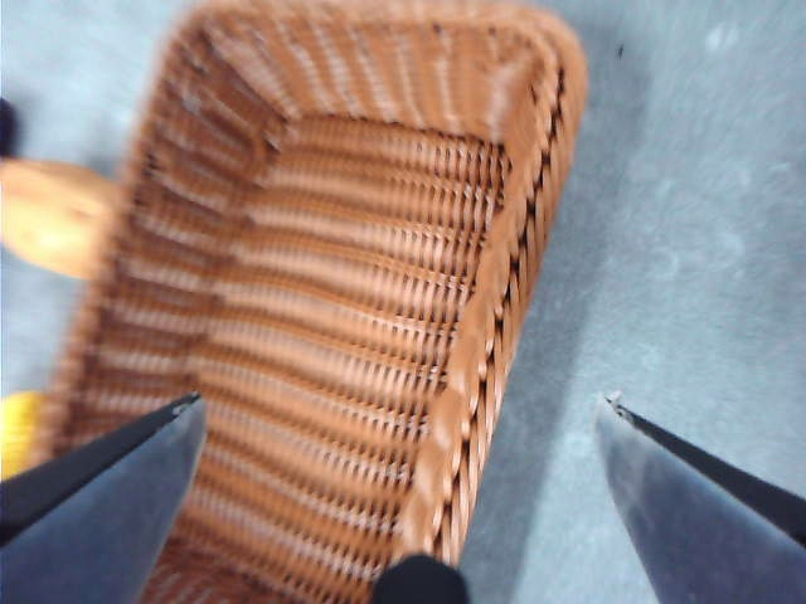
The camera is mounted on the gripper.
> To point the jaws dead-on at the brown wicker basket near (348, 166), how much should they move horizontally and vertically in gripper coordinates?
31 mm to the left, 33 mm up
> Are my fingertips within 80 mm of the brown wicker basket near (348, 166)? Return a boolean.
False
